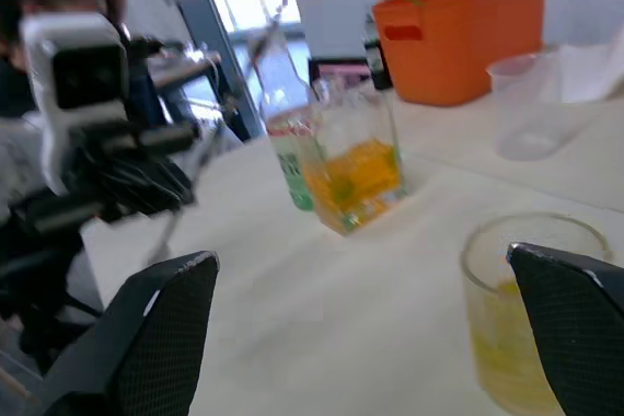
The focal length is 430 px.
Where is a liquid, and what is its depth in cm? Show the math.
Location: (358, 184)
Endpoints: (315, 202), (400, 170)
Apparent span = sqrt((400 - 315)^2 + (202 - 170)^2) = 91 px
True span ≈ 9.3 cm
Depth = focal length * true span / apparent span = 430 * 9.3 / 91 = 43.9 cm
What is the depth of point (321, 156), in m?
0.40
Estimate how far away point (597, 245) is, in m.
0.20
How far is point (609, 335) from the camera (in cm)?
6.9
